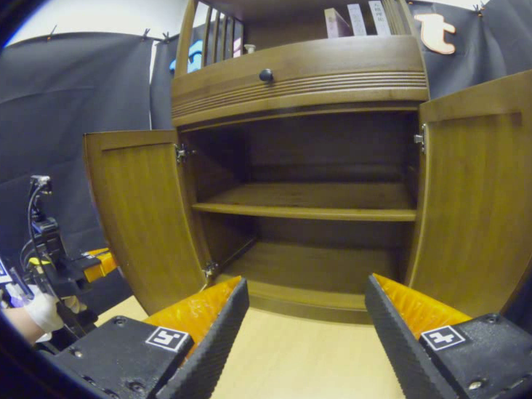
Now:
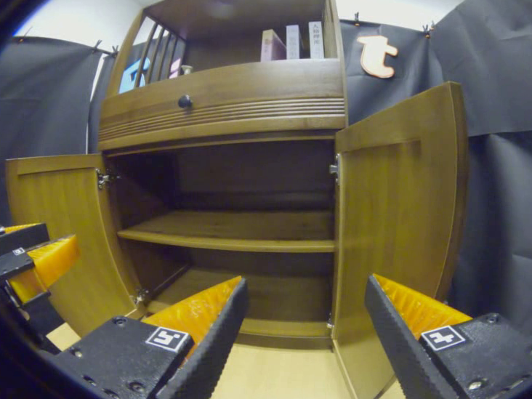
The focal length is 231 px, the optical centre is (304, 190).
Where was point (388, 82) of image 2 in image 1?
[451, 58]
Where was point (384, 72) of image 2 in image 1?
[446, 48]
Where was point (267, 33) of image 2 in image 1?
[329, 12]
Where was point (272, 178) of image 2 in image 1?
[345, 152]
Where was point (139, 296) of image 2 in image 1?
[209, 270]
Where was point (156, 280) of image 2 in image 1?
[225, 253]
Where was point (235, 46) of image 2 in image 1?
[297, 25]
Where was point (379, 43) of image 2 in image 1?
[435, 20]
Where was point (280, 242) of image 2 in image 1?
[361, 211]
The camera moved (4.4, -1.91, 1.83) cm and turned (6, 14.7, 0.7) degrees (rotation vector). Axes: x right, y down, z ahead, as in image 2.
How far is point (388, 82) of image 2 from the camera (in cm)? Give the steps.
In image 1: (451, 58)
Lens distortion: too large to triangulate
Depth by eye: about 90.4 cm
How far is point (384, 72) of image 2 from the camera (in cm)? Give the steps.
In image 1: (446, 48)
Lens distortion: too large to triangulate
Depth by eye: about 89.4 cm
